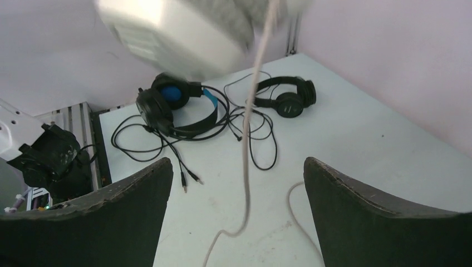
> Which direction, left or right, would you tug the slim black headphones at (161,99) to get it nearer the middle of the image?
Right.
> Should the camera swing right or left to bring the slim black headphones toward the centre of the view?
Left.
